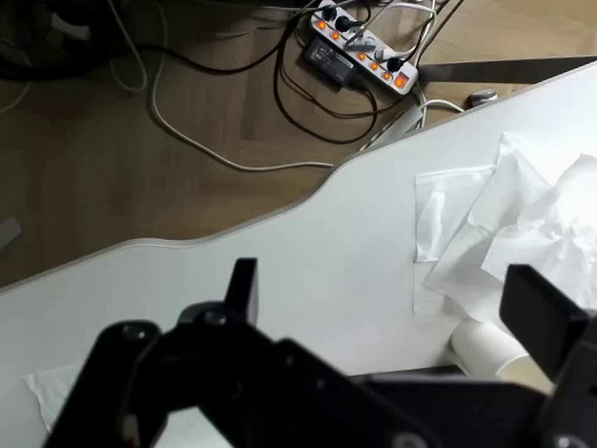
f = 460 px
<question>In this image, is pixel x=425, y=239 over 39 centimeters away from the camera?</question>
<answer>Yes</answer>
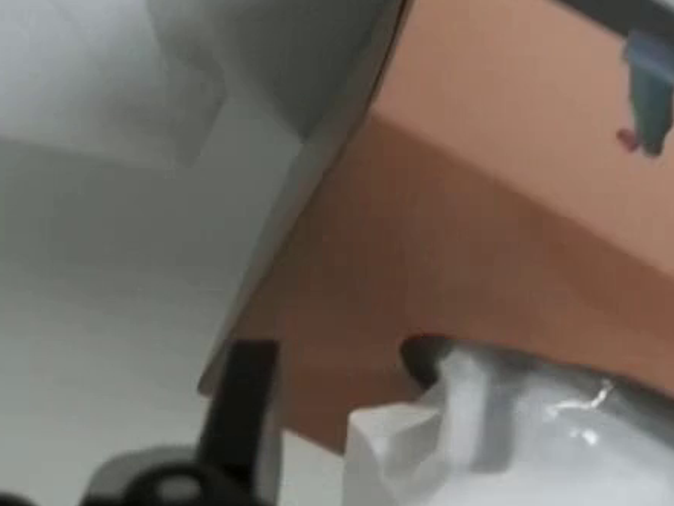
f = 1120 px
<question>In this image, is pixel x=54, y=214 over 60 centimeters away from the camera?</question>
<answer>No</answer>
